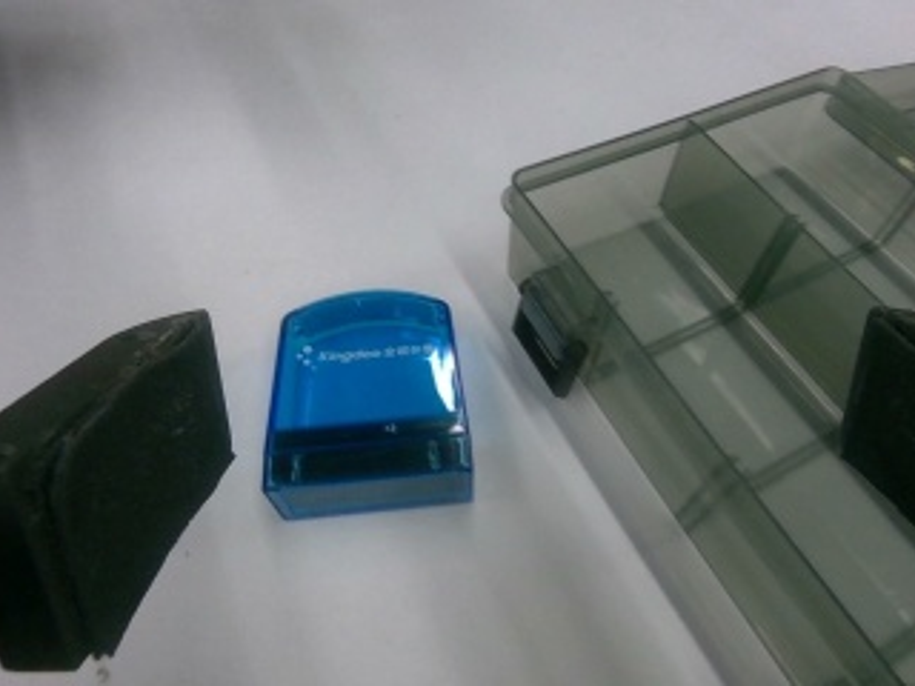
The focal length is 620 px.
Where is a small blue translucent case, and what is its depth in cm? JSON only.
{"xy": [370, 441], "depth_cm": 15.3}
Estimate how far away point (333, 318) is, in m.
0.17
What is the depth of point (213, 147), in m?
0.24
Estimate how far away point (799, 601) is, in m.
0.12
